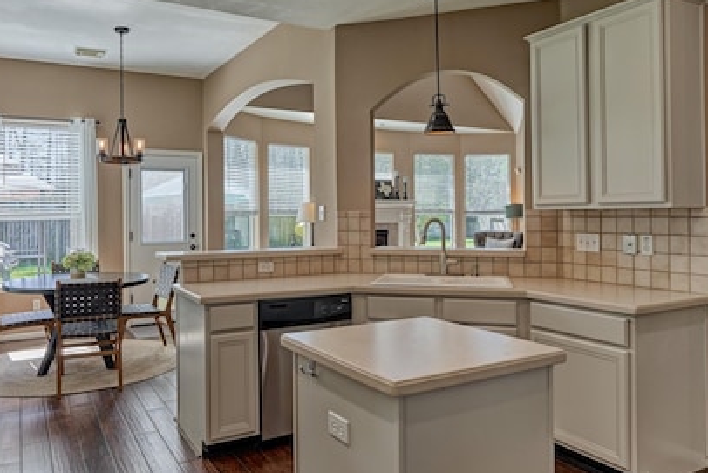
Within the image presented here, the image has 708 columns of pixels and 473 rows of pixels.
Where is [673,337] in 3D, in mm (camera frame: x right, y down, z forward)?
(1562, 491, 2944)

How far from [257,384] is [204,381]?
12.1 inches

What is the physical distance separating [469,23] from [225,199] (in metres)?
4.26

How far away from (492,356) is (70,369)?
420 cm

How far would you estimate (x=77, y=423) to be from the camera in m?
3.61

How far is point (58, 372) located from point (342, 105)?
2826mm

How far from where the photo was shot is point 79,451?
3.20 metres

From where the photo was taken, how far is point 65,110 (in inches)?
238

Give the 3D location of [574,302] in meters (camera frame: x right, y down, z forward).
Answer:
(1.11, 0.33, 3.00)

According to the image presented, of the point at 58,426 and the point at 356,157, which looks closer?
the point at 58,426

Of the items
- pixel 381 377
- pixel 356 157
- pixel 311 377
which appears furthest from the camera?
pixel 356 157

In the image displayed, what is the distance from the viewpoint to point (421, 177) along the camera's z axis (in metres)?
9.71

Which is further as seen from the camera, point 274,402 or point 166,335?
point 166,335

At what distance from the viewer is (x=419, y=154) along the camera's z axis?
31.7 feet

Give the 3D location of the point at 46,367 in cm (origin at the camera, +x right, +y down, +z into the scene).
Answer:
(-254, 107, 462)

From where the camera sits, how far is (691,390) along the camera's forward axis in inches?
119

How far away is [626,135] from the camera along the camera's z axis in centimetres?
308

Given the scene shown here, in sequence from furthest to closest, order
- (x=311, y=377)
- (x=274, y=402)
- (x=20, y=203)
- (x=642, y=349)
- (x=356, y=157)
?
(x=20, y=203) → (x=356, y=157) → (x=274, y=402) → (x=642, y=349) → (x=311, y=377)

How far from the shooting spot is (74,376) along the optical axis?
181 inches

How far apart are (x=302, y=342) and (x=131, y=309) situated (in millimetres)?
3540

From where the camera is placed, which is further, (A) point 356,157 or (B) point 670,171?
(A) point 356,157

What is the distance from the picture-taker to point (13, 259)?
232 inches

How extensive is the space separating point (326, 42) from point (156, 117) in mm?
3091
